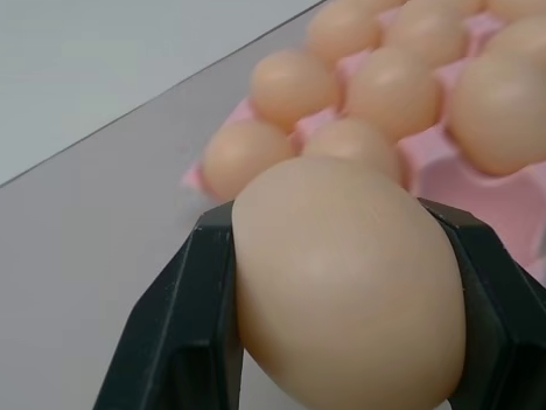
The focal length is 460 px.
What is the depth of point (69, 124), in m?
0.27
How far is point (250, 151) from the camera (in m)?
0.17
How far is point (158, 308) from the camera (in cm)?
6.5
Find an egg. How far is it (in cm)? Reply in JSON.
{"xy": [508, 118], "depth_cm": 15.5}
